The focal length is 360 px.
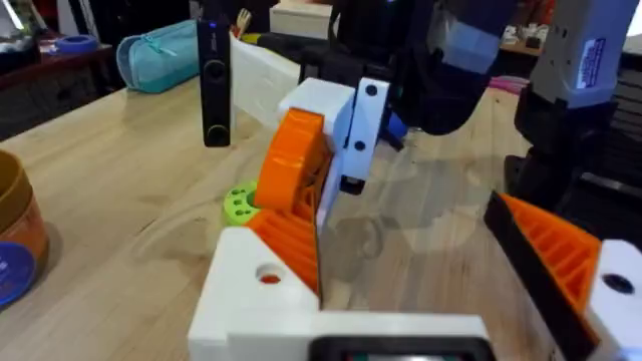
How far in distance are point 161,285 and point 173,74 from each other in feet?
1.624

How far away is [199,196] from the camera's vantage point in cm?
43.8

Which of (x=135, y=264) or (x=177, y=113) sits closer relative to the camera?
(x=135, y=264)

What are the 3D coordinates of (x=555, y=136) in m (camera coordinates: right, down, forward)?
(0.248, -0.050, 0.383)

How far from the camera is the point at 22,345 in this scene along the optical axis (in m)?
0.278

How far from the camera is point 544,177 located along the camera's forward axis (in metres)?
0.413

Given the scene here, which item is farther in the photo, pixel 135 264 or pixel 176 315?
pixel 135 264

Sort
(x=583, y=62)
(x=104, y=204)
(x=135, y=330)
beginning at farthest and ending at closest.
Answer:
(x=104, y=204) > (x=583, y=62) > (x=135, y=330)

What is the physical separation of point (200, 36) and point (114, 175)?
0.832ft

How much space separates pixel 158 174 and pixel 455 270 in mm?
372

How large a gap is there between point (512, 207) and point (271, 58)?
20.6 cm

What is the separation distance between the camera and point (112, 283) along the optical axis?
329 mm

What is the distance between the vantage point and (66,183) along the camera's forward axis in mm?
447

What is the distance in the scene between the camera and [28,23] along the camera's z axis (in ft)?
3.877

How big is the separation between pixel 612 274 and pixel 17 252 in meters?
0.379

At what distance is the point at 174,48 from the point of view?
0.693m

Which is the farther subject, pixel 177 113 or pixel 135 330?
pixel 177 113

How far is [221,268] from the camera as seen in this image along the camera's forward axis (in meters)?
0.107

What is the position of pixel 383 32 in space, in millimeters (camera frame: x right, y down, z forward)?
(45, -105, 252)

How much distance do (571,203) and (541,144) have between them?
4.54 inches

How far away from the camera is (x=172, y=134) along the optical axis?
0.558m

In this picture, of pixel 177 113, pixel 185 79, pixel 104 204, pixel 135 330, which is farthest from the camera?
pixel 185 79

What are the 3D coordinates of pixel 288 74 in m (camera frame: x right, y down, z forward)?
(-0.022, -0.080, 0.268)
